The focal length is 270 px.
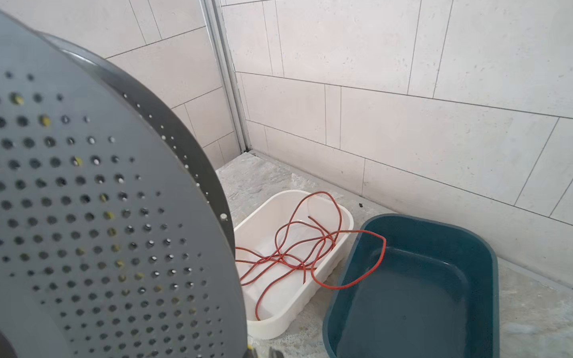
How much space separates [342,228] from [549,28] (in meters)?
0.309

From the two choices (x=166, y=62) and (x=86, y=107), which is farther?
(x=166, y=62)

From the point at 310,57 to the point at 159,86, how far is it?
0.357 m

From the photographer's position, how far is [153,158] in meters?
0.069

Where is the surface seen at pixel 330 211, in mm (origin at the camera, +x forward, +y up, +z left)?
(476, -57, -74)

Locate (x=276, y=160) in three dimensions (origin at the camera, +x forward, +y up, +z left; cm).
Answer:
(76.9, 4.3, 3.4)

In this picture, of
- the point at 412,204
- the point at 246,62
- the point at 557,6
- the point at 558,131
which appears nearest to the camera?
the point at 557,6

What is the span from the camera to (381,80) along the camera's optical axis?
0.471 metres

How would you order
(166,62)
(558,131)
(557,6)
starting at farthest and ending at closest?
(166,62) > (558,131) > (557,6)

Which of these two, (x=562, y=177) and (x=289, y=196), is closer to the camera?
(x=562, y=177)

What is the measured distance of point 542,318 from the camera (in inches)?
13.59

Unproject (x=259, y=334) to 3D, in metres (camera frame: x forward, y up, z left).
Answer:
(0.331, -0.192, 0.036)

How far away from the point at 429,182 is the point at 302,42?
333mm

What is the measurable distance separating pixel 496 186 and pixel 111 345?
0.491 metres

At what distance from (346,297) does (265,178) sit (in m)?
0.369

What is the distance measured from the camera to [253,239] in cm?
47.7

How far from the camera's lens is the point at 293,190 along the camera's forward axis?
19.94 inches

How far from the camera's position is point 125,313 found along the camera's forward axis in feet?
0.236

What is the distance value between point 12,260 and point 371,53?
19.34 inches

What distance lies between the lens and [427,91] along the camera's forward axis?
0.428 meters

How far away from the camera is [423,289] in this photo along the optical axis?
38.7 centimetres

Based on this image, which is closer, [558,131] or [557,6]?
[557,6]

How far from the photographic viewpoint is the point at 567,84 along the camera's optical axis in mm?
328
